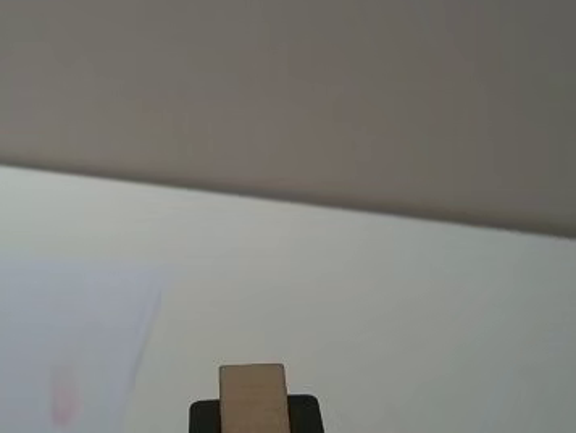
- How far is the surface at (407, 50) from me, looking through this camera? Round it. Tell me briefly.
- From the lens, the surface at (407, 50) is about 39 cm away.
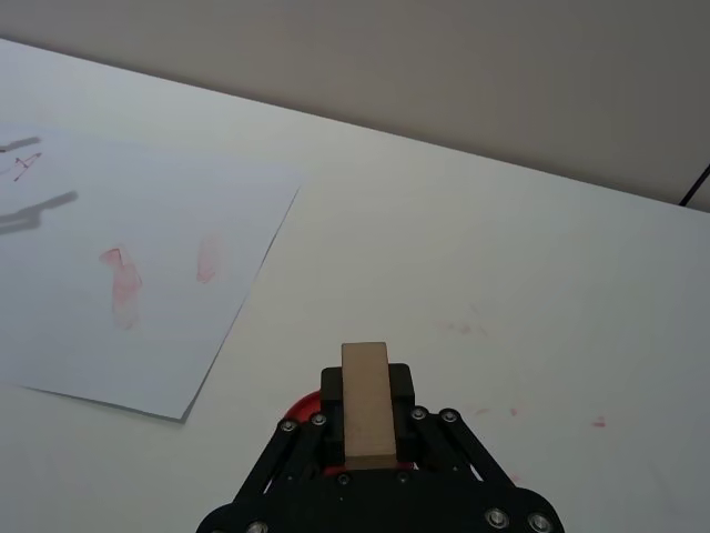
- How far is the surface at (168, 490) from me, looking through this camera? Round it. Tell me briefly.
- From the lens, the surface at (168, 490) is about 20 cm away.
